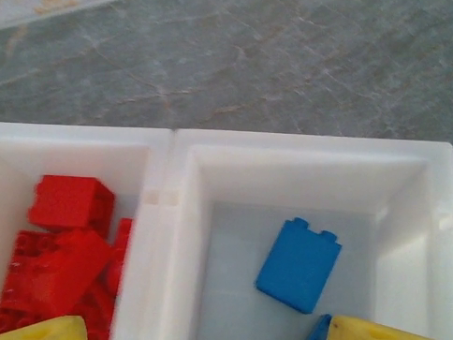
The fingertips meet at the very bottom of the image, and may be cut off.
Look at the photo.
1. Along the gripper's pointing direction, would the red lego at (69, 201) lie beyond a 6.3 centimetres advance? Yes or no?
yes
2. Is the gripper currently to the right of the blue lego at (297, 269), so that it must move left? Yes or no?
no
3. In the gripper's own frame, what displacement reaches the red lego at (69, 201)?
Move 8.2 centimetres left, 2.6 centimetres down and 12.7 centimetres forward.
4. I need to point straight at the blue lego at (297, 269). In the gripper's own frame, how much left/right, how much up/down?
Move 4.6 centimetres right and 4.3 centimetres down.
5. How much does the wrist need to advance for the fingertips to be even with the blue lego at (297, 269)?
Something like 8.4 centimetres.
